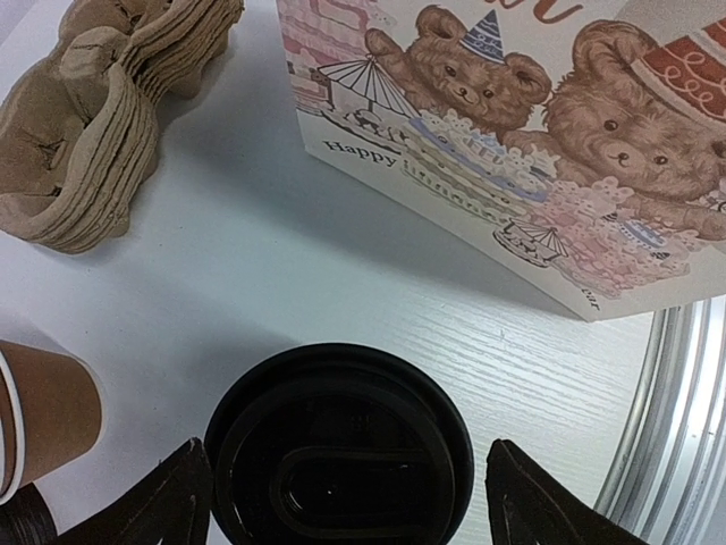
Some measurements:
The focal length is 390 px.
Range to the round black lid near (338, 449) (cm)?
About 9.7 centimetres.
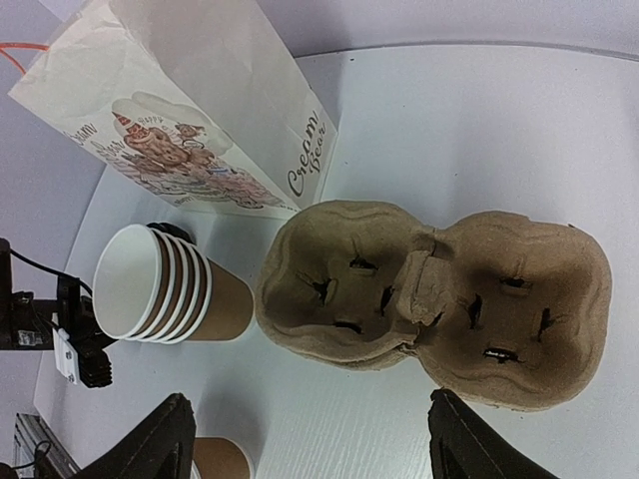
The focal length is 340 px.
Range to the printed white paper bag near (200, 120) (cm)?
About 21.1 centimetres.
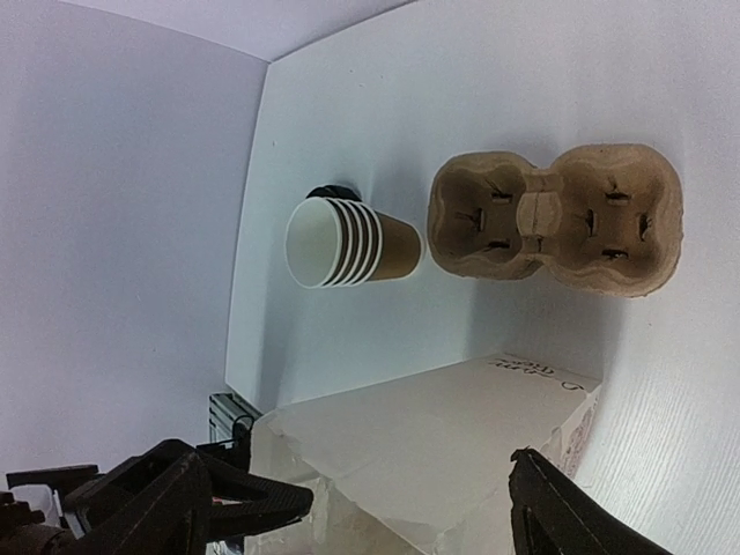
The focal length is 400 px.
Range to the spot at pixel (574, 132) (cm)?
About 32.9 centimetres.
